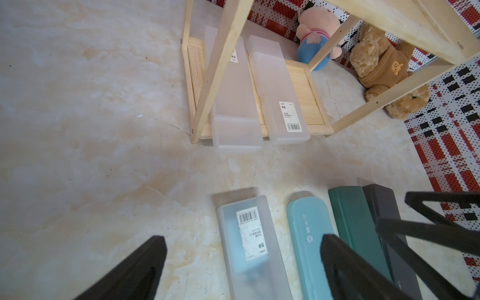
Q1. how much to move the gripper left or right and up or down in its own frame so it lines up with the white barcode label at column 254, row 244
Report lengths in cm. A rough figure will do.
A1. Go 1 cm right and 11 cm down.

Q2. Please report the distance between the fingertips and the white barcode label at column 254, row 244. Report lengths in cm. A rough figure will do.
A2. It measures 14 cm.

